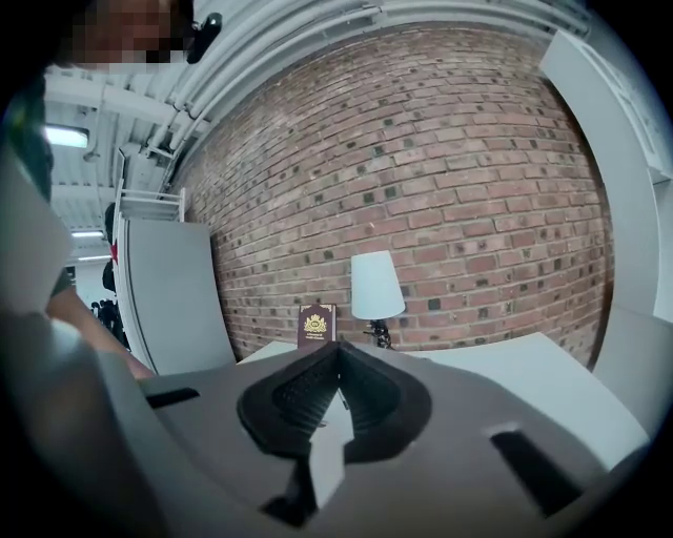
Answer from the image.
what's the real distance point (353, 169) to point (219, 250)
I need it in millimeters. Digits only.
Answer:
980
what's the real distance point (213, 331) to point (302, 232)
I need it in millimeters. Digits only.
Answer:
828
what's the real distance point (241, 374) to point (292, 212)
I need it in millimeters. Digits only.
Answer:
693
